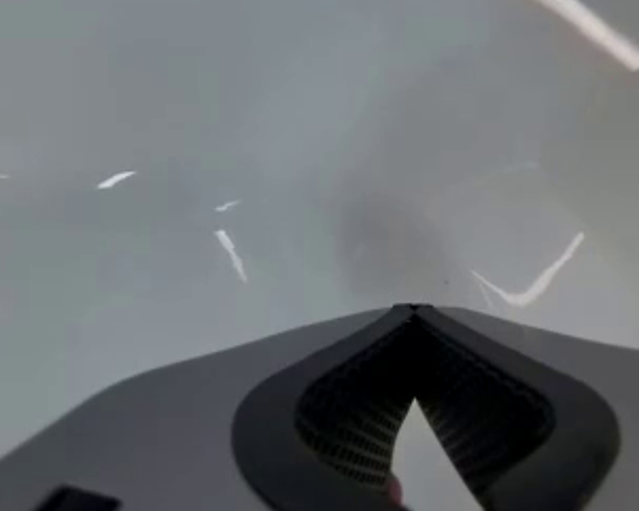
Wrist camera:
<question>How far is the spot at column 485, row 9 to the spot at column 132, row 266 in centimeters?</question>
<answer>27.7</answer>
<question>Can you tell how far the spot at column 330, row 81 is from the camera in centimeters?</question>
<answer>18.0</answer>
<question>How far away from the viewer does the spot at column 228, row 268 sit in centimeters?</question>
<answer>22.2</answer>
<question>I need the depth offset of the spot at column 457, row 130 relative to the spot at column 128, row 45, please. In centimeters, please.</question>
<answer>5.0</answer>
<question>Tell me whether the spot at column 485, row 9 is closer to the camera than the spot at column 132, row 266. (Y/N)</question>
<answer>Y</answer>
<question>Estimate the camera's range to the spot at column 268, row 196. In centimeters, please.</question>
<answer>21.8</answer>
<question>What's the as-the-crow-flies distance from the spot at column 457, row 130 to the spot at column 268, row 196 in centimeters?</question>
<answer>14.0</answer>
